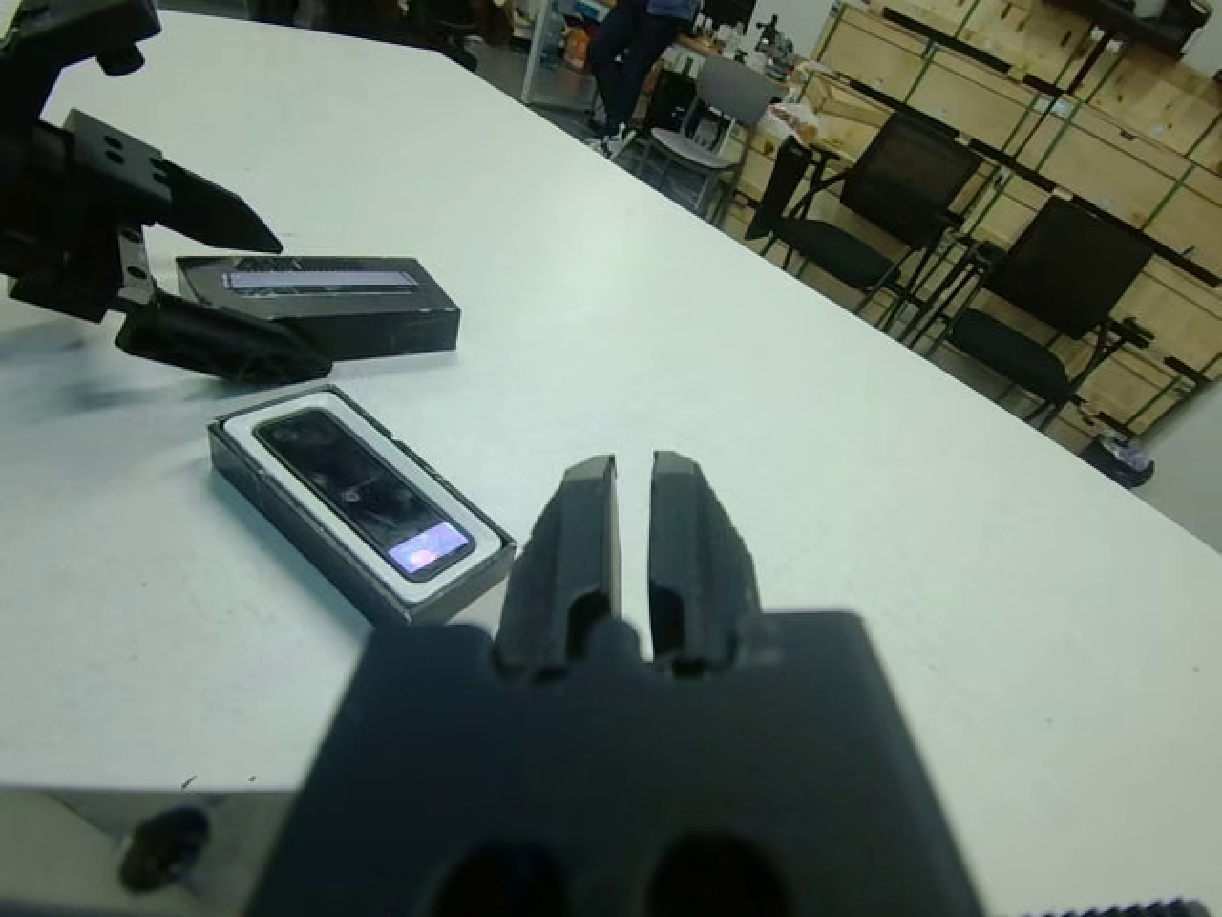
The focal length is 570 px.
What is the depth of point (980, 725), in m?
0.250
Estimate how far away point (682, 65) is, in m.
3.012
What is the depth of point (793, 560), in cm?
28.4
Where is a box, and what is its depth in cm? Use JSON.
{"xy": [294, 491], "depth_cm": 18.7}
